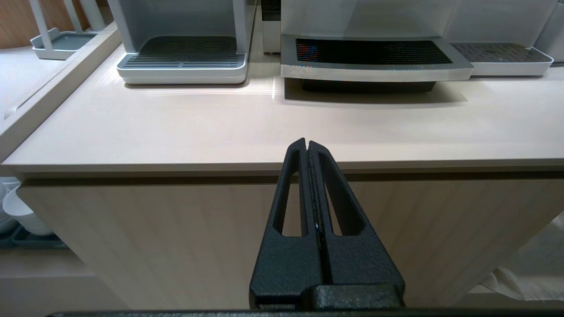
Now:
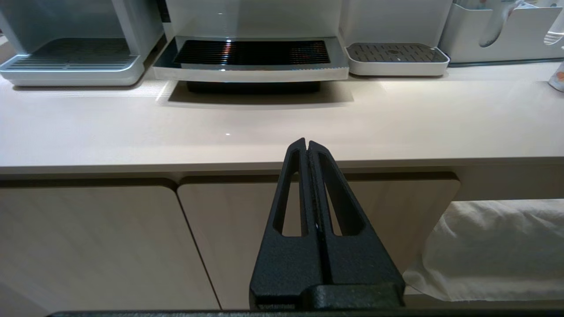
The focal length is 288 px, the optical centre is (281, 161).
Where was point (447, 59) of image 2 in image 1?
[550, 59]
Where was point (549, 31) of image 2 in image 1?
out of view
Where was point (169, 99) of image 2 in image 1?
[285, 97]
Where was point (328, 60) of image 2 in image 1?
[449, 60]
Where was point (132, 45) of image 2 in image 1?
[241, 43]
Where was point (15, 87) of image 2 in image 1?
[126, 85]
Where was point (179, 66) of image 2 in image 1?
[307, 64]
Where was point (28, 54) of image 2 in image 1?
[137, 52]
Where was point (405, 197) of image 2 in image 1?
[531, 196]
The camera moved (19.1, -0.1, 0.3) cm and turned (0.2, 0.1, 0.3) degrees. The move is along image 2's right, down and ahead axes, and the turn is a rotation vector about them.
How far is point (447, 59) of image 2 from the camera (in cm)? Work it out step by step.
In image 1: (550, 59)
Lens distortion: small
With the camera's turn undone = (550, 59) rotated by (-0.2, -0.1, -0.3) degrees = (548, 59)
Disparity in x = 548 − 447 = 101 px
Pixels from centre = 548 − 281 = 267 px
Depth = (focal length × move right − pixels from centre × move ahead) / disparity = (288 × 19.1 − 267 × 0.3) / 101 = (5500.8 − 80.1) / 101 = 5420.7 / 101 = 53.7 cm
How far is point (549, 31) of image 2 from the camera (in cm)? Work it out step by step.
In image 1: out of view, so can't triangulate
Depth ≈ 56.8 cm
